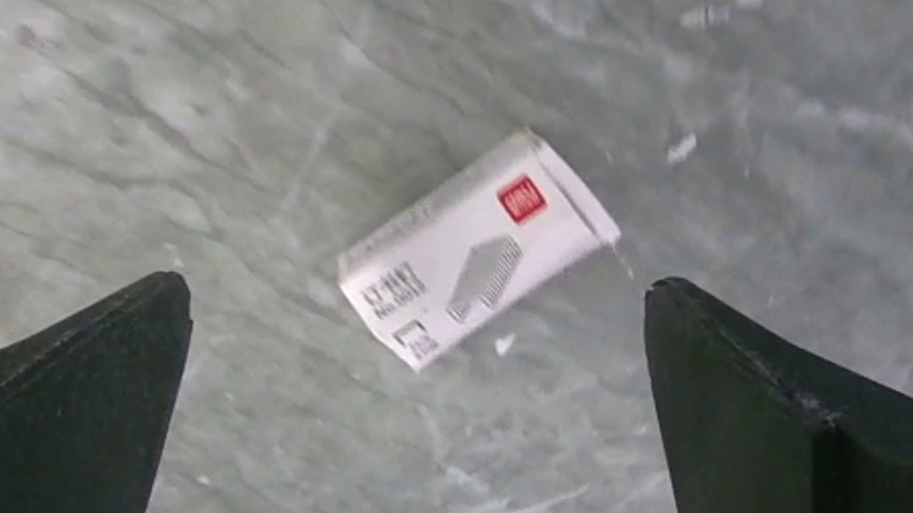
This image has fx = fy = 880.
The along-axis distance from the fingertips to the white carton at pixel <502, 228> works out to 3.8 centimeters.
For the fingers to line up with the white carton at pixel <502, 228>, the hand should shift 1.7 centimeters to the right.
